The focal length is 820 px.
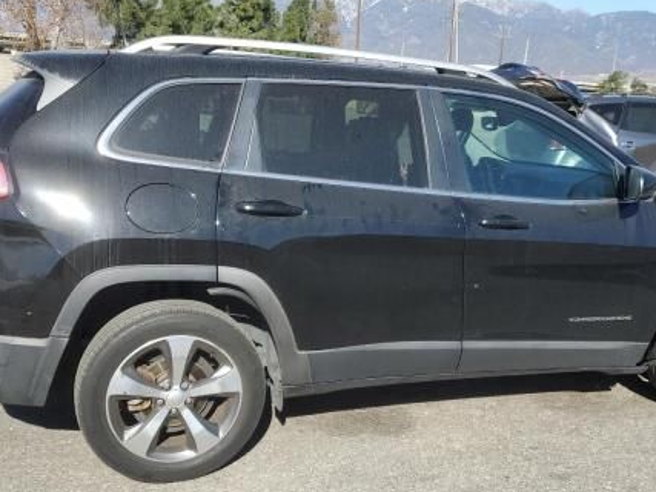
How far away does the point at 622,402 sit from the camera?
457 cm

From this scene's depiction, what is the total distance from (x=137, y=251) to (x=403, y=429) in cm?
166

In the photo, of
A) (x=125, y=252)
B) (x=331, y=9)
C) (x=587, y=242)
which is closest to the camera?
(x=125, y=252)

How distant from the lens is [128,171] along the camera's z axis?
336cm

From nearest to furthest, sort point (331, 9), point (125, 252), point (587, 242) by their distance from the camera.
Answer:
1. point (125, 252)
2. point (587, 242)
3. point (331, 9)

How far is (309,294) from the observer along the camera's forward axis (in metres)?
3.55

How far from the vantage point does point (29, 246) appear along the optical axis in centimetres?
327

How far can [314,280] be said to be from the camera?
140 inches

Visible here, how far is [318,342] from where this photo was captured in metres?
3.63

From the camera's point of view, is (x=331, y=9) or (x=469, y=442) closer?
(x=469, y=442)

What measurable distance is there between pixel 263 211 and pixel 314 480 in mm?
1198

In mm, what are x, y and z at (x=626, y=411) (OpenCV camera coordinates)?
(1639, 908, 4431)

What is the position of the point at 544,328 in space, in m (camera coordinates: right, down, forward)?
(1.05, 0.40, 3.95)

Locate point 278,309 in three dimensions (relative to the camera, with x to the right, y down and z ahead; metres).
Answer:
(-0.21, 0.27, 3.53)

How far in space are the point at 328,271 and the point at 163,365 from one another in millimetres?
804

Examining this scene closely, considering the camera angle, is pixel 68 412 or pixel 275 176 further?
pixel 68 412

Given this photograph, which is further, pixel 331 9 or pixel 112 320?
pixel 331 9

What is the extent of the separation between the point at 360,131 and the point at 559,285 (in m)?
1.21

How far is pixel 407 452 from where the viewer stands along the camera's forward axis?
387 centimetres

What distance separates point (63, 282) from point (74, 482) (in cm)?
90

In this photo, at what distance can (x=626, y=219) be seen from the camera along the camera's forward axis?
13.2ft

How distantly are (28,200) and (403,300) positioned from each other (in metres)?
1.61

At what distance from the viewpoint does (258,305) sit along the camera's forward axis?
3.51m
